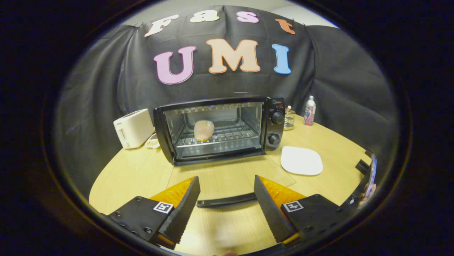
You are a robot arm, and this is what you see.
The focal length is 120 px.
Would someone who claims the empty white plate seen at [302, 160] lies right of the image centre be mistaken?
No.
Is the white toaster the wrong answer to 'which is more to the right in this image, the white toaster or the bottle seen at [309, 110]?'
Yes.
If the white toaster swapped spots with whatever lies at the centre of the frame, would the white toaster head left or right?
Right.
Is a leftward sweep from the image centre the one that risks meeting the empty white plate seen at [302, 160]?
No.
